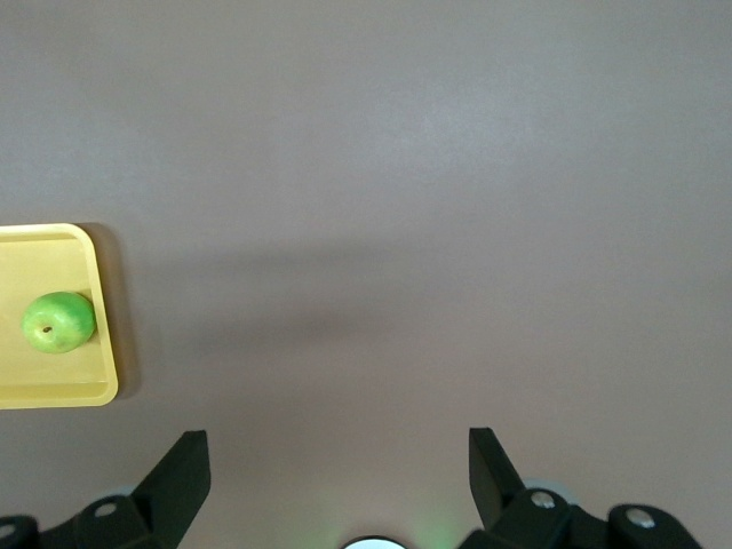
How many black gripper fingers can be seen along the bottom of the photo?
There are two black gripper fingers.

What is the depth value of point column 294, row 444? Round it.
67 centimetres

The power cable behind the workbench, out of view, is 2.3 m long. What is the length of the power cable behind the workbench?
The power cable is 2.3 m long.

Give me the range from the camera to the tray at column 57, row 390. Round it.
65 centimetres

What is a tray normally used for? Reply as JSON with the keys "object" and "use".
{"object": "tray", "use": "holding or carrying items"}

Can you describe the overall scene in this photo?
The view looks down on a plain, smooth grey surface that is mostly empty. At the left edge, a yellow tray holding a green apple is partly in view. Two black gripper fingers reach in from the bottom, with a bright round shape between them at the edge.

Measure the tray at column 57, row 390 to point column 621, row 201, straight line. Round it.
84 centimetres

